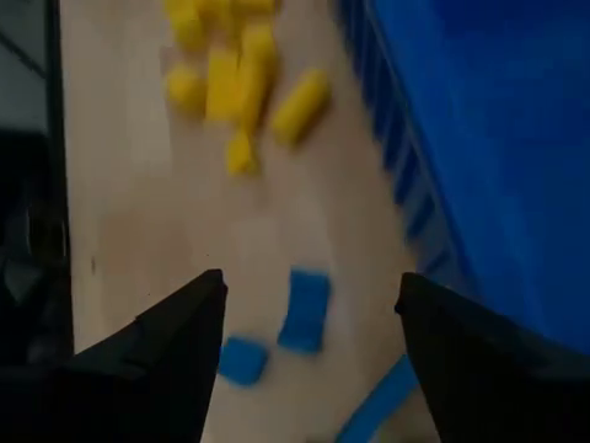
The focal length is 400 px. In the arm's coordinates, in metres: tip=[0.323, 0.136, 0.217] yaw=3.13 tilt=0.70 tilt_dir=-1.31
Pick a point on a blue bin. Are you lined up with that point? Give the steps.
Blue bin: pixel (518, 115)
Going straight down, the gripper lands at: (345, 332)
Offset right in the picture ≈ 0.154 m
Offset up in the picture ≈ 0.176 m
Picture right, in the arm's axes = (cos(yaw), sin(yaw)) = (cos(3.13), sin(3.13)) = (-1.000, 0.012)
Picture up, in the arm's axes = (-sin(yaw), cos(yaw)) = (-0.012, -1.000)
Move = offset right · picture right + offset up · picture up = 0.154 · (-1.000, 0.012) + 0.176 · (-0.012, -1.000) = (-0.156, -0.174) m
Target = tip + move = (0.323, 0.136) + (-0.156, -0.174) = (0.167, -0.038) m
Length of the move = √((-0.156)² + (-0.174)²) = 0.234 m
Lined up (within 0.02 m)? 0.234 ≥ 0.02, so no
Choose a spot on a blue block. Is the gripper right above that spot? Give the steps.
Blue block: pixel (245, 355)
Going straight down, the gripper lands at: (345, 332)
Offset right in the picture ≈ -0.073 m
Offset up in the picture ≈ -0.017 m
Picture right, in the arm's axes = (cos(yaw), sin(yaw)) = (cos(3.13), sin(3.13)) = (-1.000, 0.012)
Picture up, in the arm's axes = (-sin(yaw), cos(yaw)) = (-0.012, -1.000)
Move = offset right · picture right + offset up · picture up = -0.073 · (-1.000, 0.012) + (-0.017) · (-0.012, -1.000) = (0.073, 0.016) m
Target = tip + move = (0.323, 0.136) + (0.073, 0.016) = (0.396, 0.152) m
Length of the move = √(0.073² + 0.016²) = 0.075 m
Lined up (within 0.02 m)? 0.075 ≥ 0.02, so no
